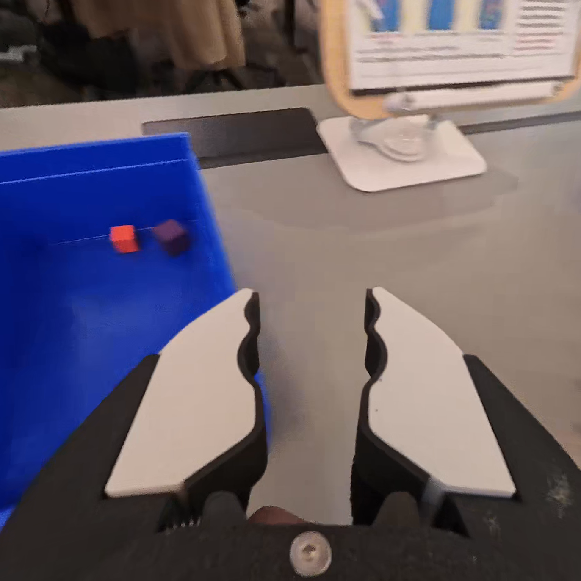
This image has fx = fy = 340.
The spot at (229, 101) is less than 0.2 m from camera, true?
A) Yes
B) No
B
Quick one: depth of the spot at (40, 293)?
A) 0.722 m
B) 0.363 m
B
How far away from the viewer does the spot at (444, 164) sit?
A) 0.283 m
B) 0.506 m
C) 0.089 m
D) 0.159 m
B
